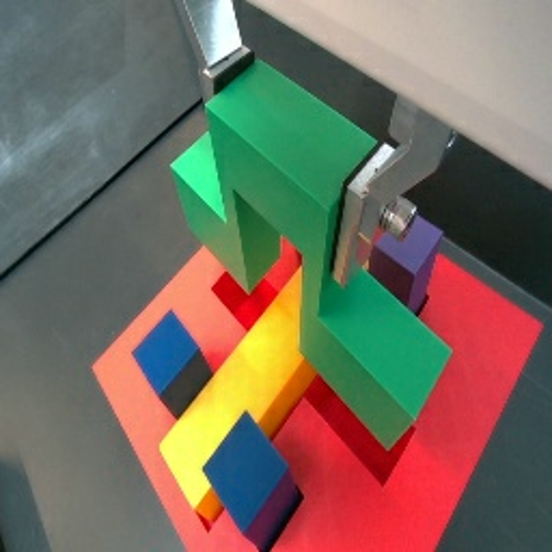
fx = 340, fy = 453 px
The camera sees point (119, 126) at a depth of 0.45 meters.
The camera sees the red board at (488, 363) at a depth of 0.21 meters.
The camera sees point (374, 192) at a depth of 0.11 meters.
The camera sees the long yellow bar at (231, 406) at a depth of 0.20 meters.
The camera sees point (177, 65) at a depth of 0.48 meters.
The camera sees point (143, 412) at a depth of 0.24 meters.
